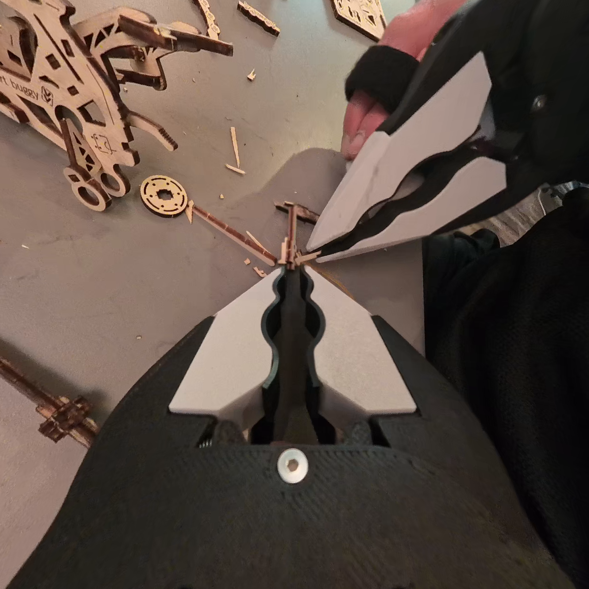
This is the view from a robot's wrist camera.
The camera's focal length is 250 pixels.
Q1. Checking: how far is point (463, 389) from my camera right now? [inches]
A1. 7.2

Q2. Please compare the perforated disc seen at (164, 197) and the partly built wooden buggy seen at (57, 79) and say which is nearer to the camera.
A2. partly built wooden buggy

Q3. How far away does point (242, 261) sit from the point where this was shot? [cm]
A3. 14.3

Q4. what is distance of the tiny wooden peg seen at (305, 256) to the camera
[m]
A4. 0.146

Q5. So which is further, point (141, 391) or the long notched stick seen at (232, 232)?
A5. long notched stick seen at (232, 232)

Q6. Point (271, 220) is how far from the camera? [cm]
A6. 15.9

